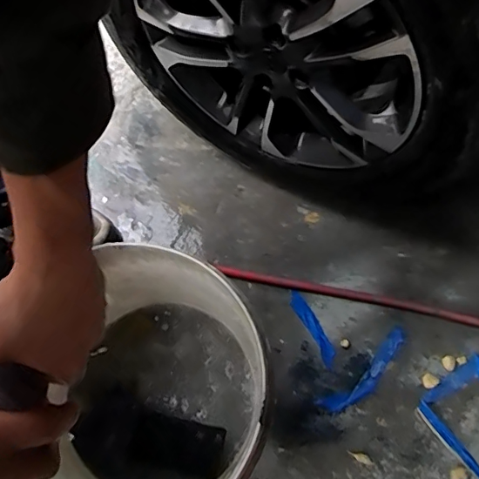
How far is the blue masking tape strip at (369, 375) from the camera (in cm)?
83.5
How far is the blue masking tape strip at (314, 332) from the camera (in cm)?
86.7
